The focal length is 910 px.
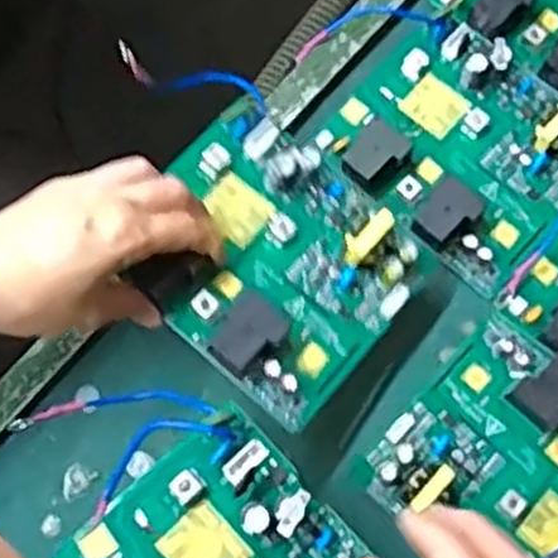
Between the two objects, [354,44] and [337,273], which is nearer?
[337,273]

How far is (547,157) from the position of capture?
1.613 feet

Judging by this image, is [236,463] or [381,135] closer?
[236,463]

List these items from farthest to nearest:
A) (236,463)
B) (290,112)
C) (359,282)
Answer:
(290,112) → (359,282) → (236,463)

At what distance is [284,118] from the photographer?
1.643ft

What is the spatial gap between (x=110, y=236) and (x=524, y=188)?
0.233m

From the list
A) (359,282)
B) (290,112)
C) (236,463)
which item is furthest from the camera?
(290,112)

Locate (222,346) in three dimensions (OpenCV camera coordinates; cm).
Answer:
(-2.6, 3.1, 41.8)

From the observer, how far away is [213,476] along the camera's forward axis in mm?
387

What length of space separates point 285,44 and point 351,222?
13.3 cm

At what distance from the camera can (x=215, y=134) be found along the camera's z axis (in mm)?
458

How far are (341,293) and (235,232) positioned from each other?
60 millimetres

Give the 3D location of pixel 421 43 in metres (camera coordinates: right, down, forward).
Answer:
(0.080, -0.132, 0.511)

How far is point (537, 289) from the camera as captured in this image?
480mm

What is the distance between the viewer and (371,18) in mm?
509

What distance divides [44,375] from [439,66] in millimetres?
275

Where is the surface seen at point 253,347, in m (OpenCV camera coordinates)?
(-0.012, 0.031, 0.416)

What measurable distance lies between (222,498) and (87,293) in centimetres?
10.3

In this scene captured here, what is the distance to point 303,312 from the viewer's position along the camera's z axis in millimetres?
438

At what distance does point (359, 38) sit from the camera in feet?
1.676

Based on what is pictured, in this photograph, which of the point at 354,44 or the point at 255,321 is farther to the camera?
the point at 354,44

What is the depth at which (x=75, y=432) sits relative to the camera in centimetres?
47.4

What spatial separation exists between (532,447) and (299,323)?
13.5cm
